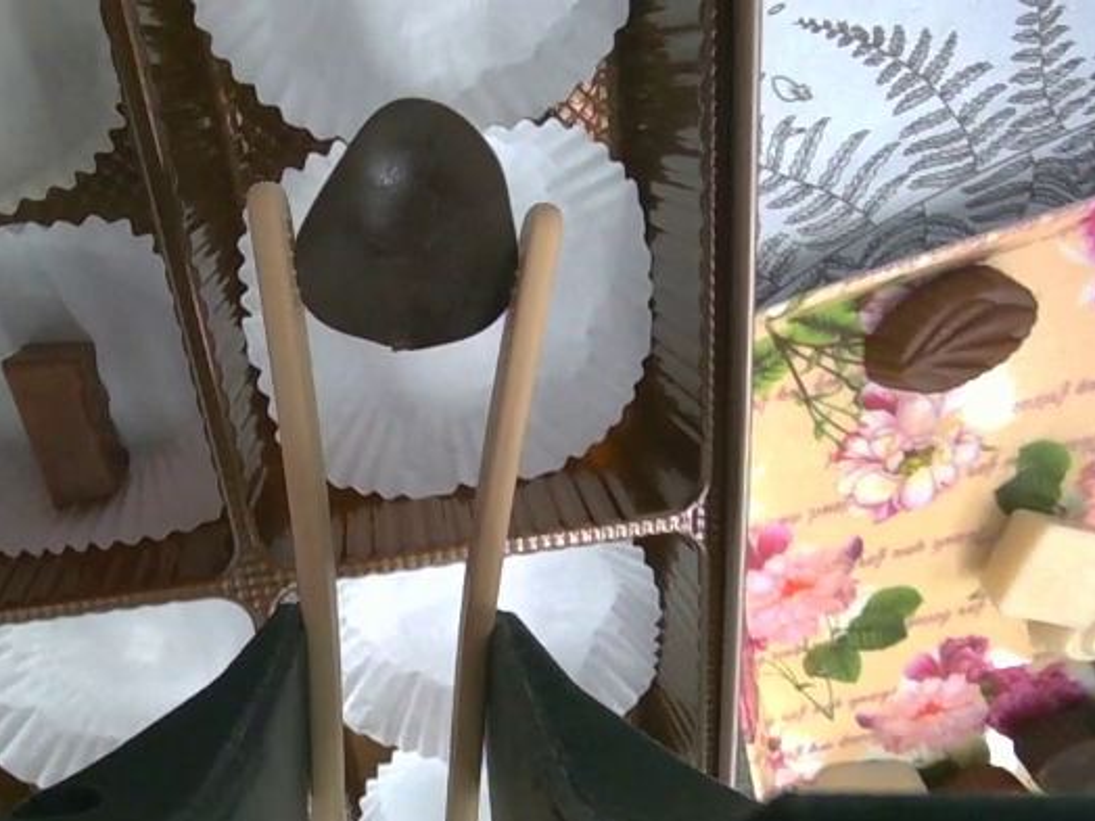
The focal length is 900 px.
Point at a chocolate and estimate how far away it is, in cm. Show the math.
Position in the image: (958, 324)
Endpoints: (925, 284), (972, 378)
Size in pixels = √((972 - 925)² + (378 - 284)²) = 105 px
Actual size ≈ 2.4 cm
Distance = focal length · actual size / size in pixels = 900 · 2.4 / 105 = 20.6 cm
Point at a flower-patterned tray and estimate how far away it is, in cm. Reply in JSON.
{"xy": [891, 669], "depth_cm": 26.0}
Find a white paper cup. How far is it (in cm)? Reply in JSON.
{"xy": [17, 120], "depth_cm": 18.2}
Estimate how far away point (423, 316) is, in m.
0.122
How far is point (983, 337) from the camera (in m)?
0.202
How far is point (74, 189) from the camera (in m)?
0.177
